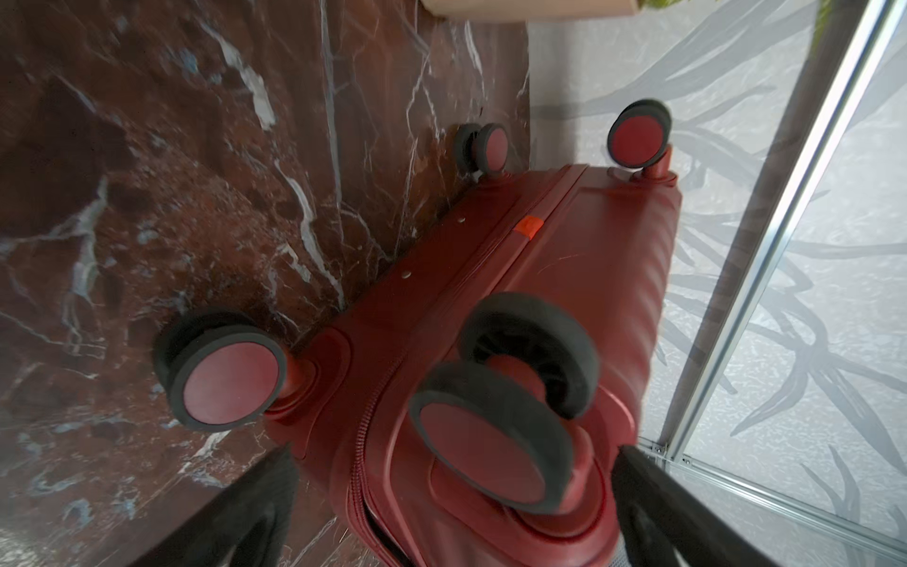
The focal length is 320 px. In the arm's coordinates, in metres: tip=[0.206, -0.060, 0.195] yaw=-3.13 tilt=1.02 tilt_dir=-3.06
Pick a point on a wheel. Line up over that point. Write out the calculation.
Wheel: at (515, 325)
Where the gripper would land: (179, 302)
Offset right in the image ≈ 0.039 m
Offset up in the image ≈ 0.025 m (measured in the arm's xy plane; from this camera angle, the point appears below the landing spot)
Image right, in the arm's axes = (cos(yaw), sin(yaw)) = (cos(-3.13), sin(-3.13)) = (-1.000, -0.012)
Image up, in the arm's axes = (-sin(yaw), cos(yaw)) = (0.012, -1.000)
Move = offset right · image right + offset up · image up = 0.039 · (-1.000, -0.012) + 0.025 · (0.012, -1.000) = (-0.039, -0.025) m
New position = tip + move = (0.206, -0.060) + (-0.039, -0.025) = (0.167, -0.085) m
Length of the move = √((-0.039)² + (-0.025)²) = 0.046 m
Lined up before moving (within 0.02 m)? 0.046 ≥ 0.02, so no
